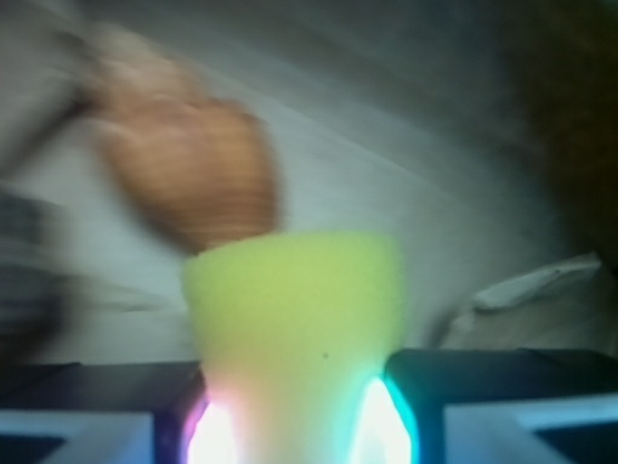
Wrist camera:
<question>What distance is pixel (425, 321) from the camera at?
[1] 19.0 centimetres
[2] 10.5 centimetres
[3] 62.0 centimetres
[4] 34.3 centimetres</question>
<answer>2</answer>
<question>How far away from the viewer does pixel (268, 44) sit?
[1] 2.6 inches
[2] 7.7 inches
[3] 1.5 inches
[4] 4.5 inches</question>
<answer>4</answer>
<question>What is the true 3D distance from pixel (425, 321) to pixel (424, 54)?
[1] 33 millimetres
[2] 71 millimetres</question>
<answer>2</answer>
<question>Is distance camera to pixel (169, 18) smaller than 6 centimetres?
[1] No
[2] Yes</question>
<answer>1</answer>
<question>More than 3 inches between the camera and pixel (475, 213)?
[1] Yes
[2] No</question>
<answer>1</answer>
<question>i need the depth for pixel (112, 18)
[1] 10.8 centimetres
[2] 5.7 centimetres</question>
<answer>1</answer>
